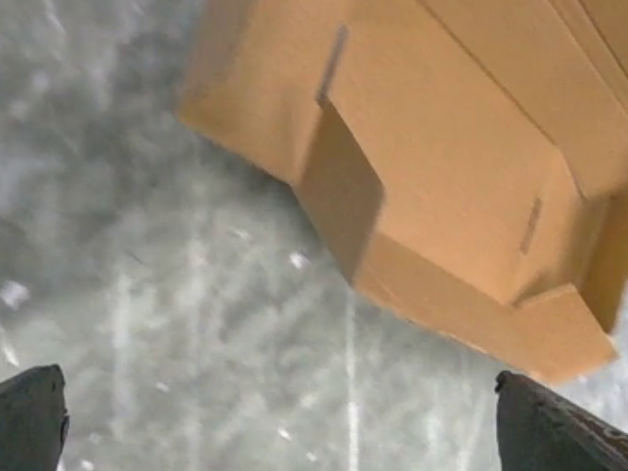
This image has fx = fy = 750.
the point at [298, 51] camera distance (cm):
24
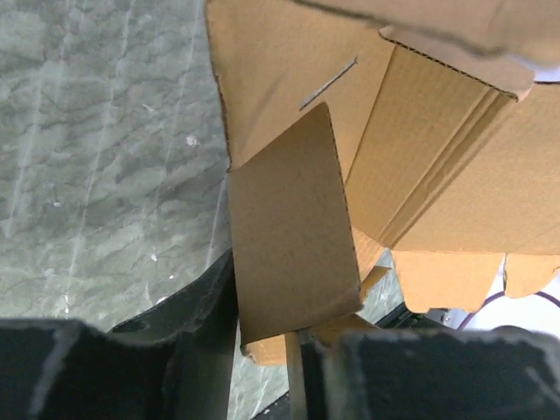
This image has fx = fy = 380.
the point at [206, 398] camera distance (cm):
9
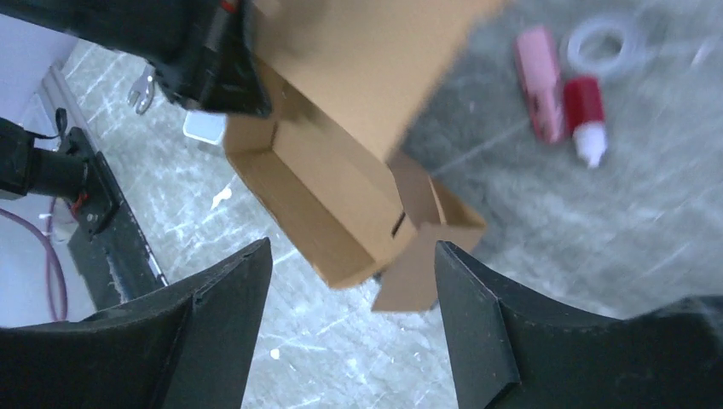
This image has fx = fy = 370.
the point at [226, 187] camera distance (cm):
40
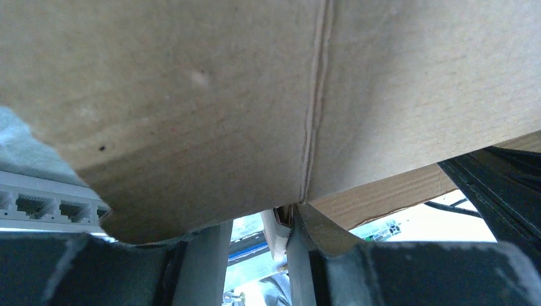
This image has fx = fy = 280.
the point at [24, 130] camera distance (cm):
9
